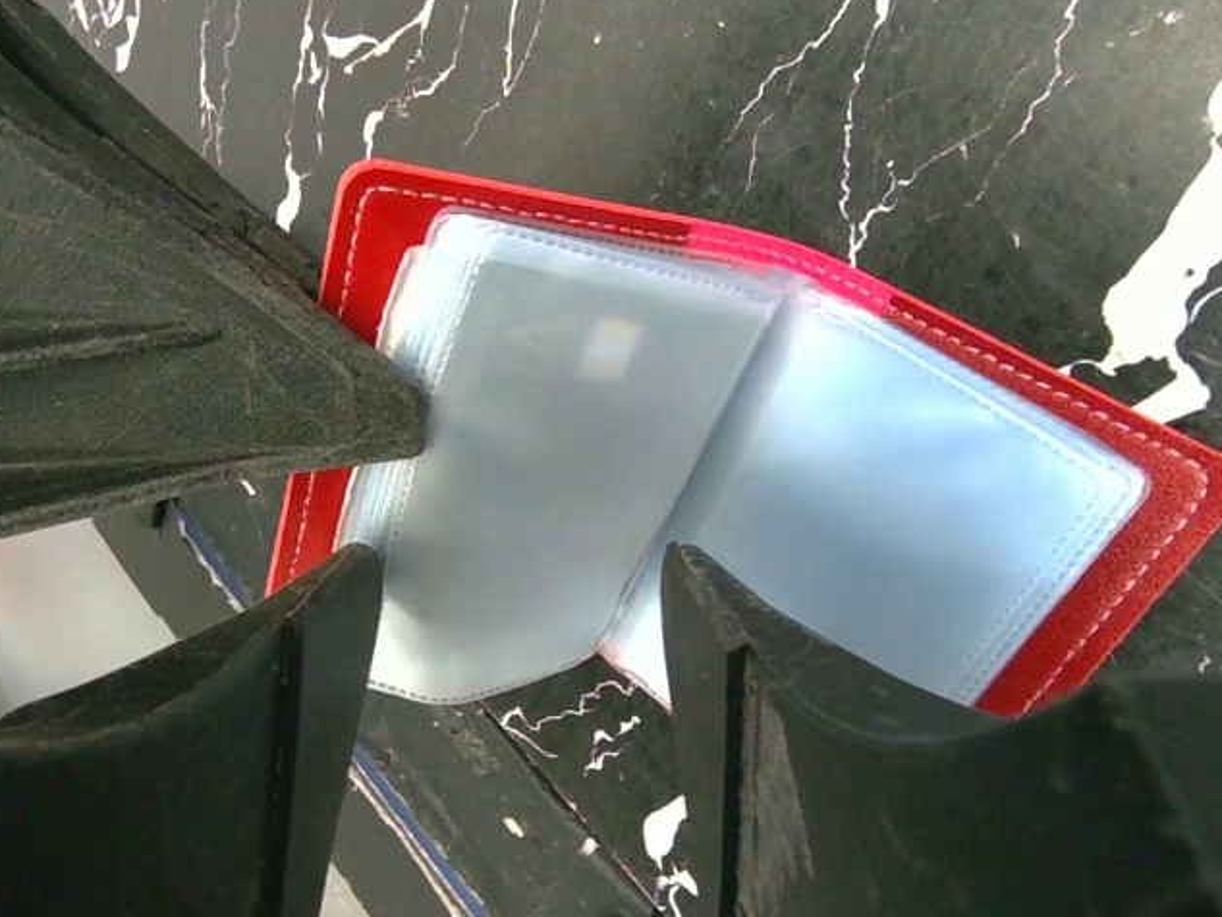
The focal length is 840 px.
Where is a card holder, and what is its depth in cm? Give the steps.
Location: (946, 502)
Endpoints: (430, 435), (1174, 574)
Size in pixels = √((1174 − 430)² + (574 − 435)²) = 757 px
Actual size ≈ 11.1 cm
Depth = focal length × actual size ÷ size in pixels = 840 × 11.1 ÷ 757 = 12.3 cm
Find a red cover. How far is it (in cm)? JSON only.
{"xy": [396, 194], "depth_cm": 11.8}
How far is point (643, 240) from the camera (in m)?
0.132
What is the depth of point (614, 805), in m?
0.213
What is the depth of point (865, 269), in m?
0.147
